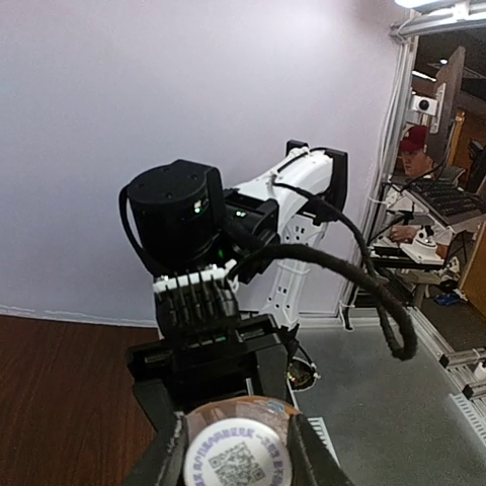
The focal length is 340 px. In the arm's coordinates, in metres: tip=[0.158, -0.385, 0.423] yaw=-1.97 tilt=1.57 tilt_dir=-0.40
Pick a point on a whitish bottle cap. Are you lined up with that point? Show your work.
Whitish bottle cap: at (241, 450)
Where the gripper would land if it went straight down: (237, 429)
Error right in the image ~ 0.000 m
Error up in the image ~ -0.013 m
Image right, in the arm's axes = (cos(yaw), sin(yaw)) = (cos(-1.97), sin(-1.97)) = (-0.389, -0.921)
Image up, in the arm's axes = (-sin(yaw), cos(yaw)) = (0.921, -0.389)
Move = error right * image right + error up * image up = 0.000 * (-0.389, -0.921) + (-0.013) * (0.921, -0.389) = (-0.012, 0.005) m
New position = tip + move = (0.158, -0.385) + (-0.012, 0.005) = (0.146, -0.380) m
Distance to move = sqrt((-0.012)**2 + 0.005**2) = 0.013 m
Lined up (within 0.02 m)? 0.013 < 0.02, so yes
